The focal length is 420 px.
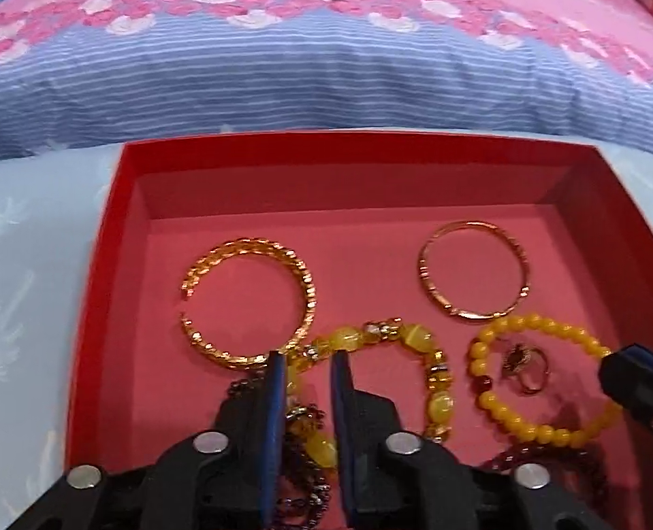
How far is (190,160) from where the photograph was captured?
16.6 centimetres

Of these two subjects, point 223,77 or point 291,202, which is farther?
point 223,77

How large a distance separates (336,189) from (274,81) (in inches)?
4.42

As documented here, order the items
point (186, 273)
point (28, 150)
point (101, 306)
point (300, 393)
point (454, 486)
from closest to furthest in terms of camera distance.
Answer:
point (454, 486), point (101, 306), point (300, 393), point (186, 273), point (28, 150)

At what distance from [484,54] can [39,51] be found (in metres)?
0.330

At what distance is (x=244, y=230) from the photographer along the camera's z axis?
7.53 inches

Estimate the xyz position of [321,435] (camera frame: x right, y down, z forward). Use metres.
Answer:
(-0.001, 0.058, 0.135)

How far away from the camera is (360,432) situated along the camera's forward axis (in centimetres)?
8.3

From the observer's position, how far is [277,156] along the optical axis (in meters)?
0.172

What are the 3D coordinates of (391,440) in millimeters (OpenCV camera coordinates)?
(13, 35, 78)

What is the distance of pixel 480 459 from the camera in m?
0.143

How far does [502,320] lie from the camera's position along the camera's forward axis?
17.4 centimetres

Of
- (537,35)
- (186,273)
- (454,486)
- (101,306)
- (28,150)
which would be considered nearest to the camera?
(454,486)

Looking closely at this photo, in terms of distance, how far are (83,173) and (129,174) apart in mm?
80

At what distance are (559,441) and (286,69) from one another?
0.259 meters

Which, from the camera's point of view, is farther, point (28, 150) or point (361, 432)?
point (28, 150)

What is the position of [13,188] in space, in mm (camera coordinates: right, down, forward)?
(-189, -45, 198)

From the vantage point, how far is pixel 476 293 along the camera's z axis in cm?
18.6

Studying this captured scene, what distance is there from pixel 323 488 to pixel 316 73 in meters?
0.238

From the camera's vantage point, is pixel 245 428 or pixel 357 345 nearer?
pixel 245 428

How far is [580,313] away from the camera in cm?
18.5

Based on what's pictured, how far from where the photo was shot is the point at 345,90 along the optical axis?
0.266 meters

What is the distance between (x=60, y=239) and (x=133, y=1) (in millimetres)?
218
